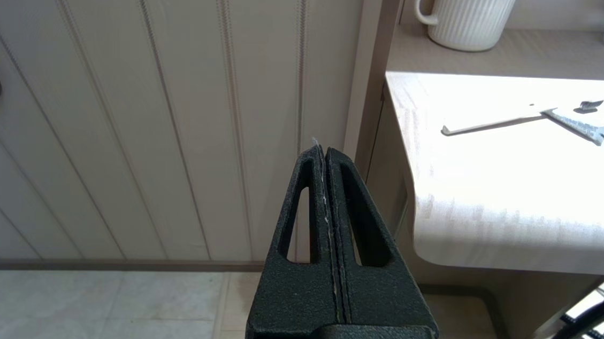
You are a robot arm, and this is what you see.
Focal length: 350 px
Of point <412, 80> and point <520, 216>, the shallower in depth is point <520, 216>.
Point <194, 179> appears at a camera distance of 85.1 centimeters.
In the comparison between point <193, 294> and point <1, 135>, the closer to the camera is point <1, 135>.
Between point <451, 146> and point <39, 173>, the one more in the foreground is point <451, 146>.
A string stretched from point <194, 179> to point <412, 80> would measure 61.1 centimeters.
